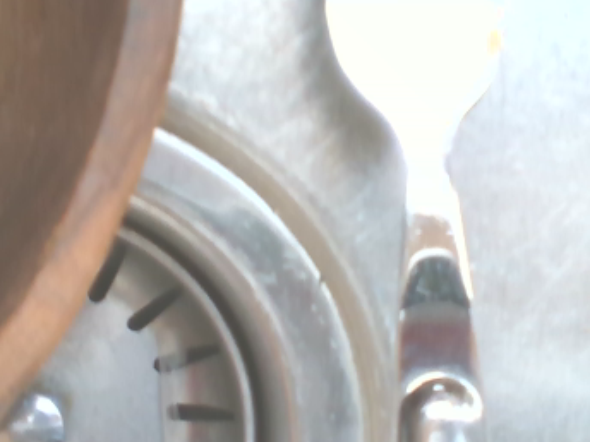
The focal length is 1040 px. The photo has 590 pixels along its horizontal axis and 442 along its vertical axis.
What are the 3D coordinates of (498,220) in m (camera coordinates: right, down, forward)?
(0.032, 0.000, 0.165)

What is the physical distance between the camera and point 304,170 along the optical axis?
0.534 ft

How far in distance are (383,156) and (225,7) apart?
0.034 m

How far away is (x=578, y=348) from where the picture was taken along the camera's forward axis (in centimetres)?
16.8

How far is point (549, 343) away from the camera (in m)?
0.168

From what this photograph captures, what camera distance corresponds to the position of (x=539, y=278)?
167 millimetres

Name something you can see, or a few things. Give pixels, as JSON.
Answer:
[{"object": "fork", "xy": [434, 268]}]

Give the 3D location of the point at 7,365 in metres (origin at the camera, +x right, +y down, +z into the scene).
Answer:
(-0.028, 0.014, 0.100)

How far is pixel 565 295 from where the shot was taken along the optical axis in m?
0.167

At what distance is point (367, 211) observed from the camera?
165mm

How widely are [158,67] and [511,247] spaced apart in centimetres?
8.2

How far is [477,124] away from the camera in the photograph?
164 mm

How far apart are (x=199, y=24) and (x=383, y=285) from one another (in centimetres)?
5.0

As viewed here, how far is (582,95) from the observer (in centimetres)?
16.5

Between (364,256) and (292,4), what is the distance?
1.61 inches
